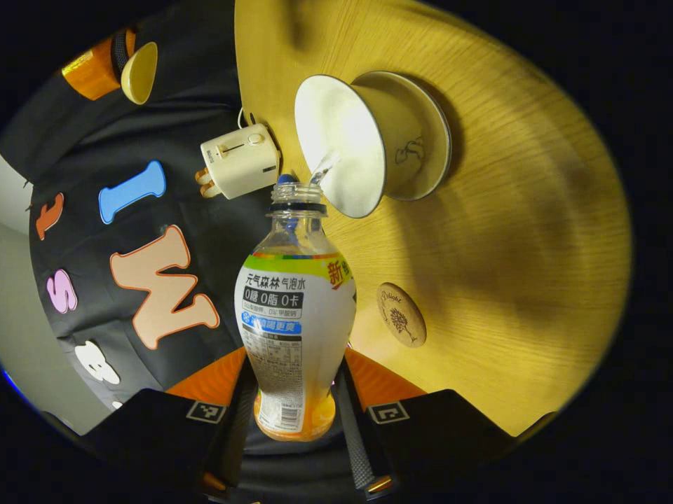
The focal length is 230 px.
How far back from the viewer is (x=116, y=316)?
1.559 ft

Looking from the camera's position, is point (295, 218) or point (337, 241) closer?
point (295, 218)

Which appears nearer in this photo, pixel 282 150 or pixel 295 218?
pixel 295 218

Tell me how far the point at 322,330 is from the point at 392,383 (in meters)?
0.05

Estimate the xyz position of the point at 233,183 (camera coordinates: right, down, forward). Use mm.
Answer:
(-236, -187, 462)

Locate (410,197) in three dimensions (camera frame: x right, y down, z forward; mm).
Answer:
(43, -35, 119)

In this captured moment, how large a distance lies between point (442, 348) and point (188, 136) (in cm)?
81.1

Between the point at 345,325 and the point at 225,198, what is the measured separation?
66.8cm

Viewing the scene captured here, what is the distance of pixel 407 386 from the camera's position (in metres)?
0.08

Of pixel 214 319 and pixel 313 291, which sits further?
pixel 214 319

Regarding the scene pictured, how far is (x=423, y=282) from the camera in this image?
177mm

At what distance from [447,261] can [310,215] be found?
0.10 m

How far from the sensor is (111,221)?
470 millimetres

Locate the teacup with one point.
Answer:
[372, 143]

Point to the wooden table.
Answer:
(515, 230)

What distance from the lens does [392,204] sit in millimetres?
176

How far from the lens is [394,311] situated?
0.810 feet

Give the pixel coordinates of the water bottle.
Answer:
(295, 307)

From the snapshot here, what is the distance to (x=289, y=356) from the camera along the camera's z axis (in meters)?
0.09

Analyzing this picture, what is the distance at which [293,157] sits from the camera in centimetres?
39.0
